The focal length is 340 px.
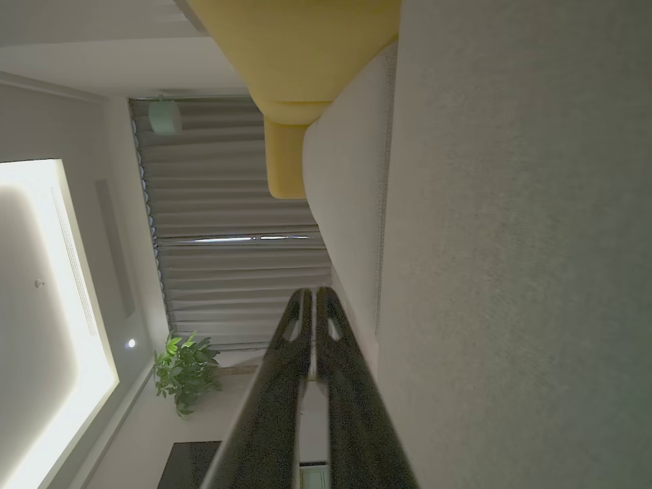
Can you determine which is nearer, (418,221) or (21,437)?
(418,221)

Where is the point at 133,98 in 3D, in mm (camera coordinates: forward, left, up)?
(3305, 1901, 1439)

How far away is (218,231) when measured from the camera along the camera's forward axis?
12.278ft

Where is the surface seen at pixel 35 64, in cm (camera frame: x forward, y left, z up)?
(187.3, 167.5, 104.3)

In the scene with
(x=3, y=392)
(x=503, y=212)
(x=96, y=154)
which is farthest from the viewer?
(x=96, y=154)

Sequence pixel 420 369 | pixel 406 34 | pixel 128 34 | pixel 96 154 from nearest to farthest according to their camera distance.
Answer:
1. pixel 420 369
2. pixel 406 34
3. pixel 128 34
4. pixel 96 154

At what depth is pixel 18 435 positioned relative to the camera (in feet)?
7.078

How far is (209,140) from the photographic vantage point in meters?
3.484

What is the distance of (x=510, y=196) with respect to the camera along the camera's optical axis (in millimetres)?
174

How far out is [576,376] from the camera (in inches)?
5.25

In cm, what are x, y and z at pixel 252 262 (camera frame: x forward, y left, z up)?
(387.4, 86.1, -21.2)

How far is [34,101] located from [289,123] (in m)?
1.901

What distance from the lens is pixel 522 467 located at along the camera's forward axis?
159 mm

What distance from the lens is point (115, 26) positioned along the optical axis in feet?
5.068

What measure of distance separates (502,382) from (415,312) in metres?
0.114

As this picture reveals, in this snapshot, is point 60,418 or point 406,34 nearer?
point 406,34

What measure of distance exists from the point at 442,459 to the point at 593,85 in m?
0.240

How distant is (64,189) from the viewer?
265.2 cm

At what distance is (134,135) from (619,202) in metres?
3.994

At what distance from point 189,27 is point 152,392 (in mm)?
3458

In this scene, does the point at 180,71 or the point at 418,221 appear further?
the point at 180,71

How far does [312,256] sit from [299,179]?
1275 millimetres

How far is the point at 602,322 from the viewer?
12.4 cm
